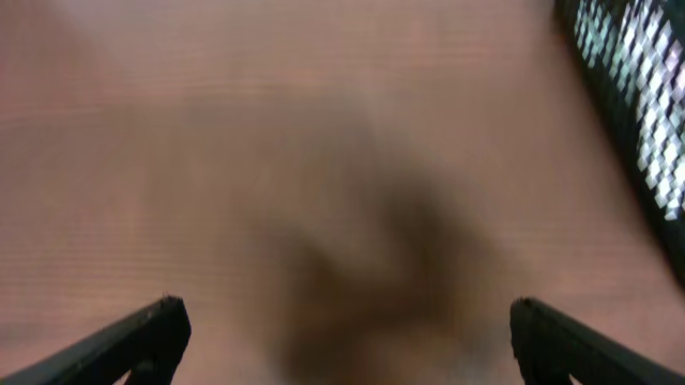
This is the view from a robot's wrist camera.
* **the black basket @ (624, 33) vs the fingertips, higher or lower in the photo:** higher
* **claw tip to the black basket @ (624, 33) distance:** 24 cm
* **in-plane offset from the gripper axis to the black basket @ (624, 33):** right: 17 cm, up: 7 cm
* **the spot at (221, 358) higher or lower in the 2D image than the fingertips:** lower
